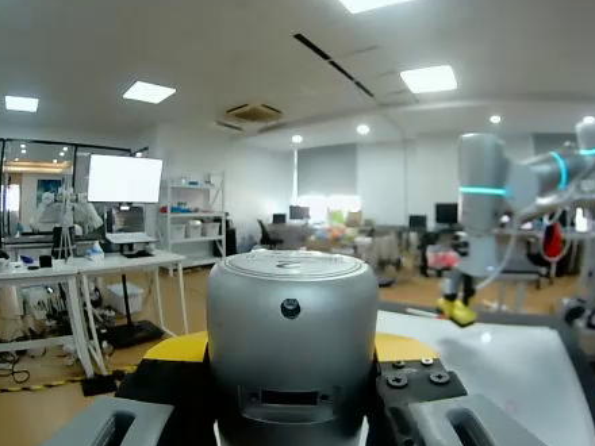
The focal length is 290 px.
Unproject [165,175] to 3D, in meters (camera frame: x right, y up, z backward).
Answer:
(-2.279, 0.814, -4.542)

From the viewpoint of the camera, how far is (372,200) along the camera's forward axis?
17.216 feet

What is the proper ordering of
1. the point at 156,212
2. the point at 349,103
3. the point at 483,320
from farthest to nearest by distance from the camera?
1. the point at 156,212
2. the point at 349,103
3. the point at 483,320

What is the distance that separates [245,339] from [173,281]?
13.876 ft

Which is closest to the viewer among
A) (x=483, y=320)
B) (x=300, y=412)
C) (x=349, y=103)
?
(x=300, y=412)

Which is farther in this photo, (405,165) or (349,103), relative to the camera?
(405,165)

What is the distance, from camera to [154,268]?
170.8 centimetres

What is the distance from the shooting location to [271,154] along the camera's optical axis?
20.006ft

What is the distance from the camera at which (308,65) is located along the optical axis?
2787 millimetres

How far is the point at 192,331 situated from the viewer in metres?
2.308

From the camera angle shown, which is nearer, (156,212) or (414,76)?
(414,76)

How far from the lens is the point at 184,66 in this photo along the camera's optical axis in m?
2.634

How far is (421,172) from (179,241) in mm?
4331

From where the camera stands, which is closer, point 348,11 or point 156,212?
point 348,11

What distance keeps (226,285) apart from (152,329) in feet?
8.302

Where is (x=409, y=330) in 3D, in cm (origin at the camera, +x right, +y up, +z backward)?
(29.6, -28.9, -68.7)

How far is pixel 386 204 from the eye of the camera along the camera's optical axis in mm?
5131

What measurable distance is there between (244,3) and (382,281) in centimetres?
270.0

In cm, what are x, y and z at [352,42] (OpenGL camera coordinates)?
(52.2, 169.9, -228.7)

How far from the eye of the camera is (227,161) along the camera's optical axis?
5425 millimetres

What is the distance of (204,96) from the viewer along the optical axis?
3.517 m

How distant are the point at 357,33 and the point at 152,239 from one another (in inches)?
97.37

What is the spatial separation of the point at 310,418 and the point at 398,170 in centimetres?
535.8
